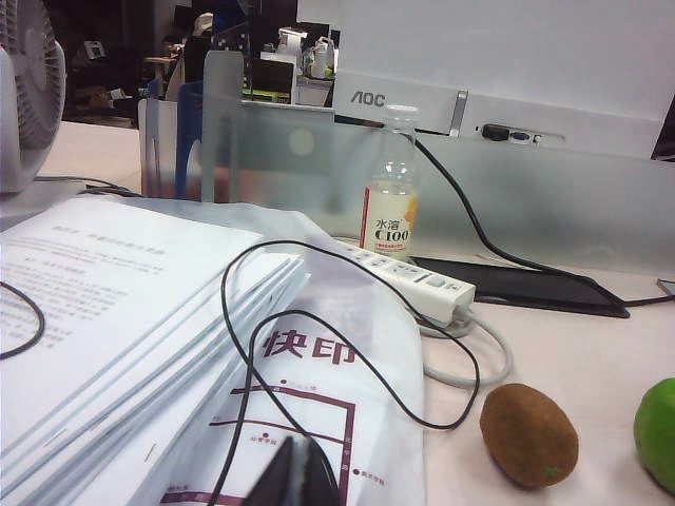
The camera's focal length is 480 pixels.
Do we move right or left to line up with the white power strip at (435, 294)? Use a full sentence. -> With the gripper as reference, the white power strip at (435, 294) sits to the right.
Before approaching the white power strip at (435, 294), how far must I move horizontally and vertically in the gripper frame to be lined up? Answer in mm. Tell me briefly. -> Go 94 mm right and 186 mm down.
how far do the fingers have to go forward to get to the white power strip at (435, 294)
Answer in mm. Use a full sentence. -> In the pointing direction, the distance still to close between the jaws and the white power strip at (435, 294) is 333 mm.
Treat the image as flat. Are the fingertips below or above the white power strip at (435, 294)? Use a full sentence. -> In the image, the fingertips are below the white power strip at (435, 294).
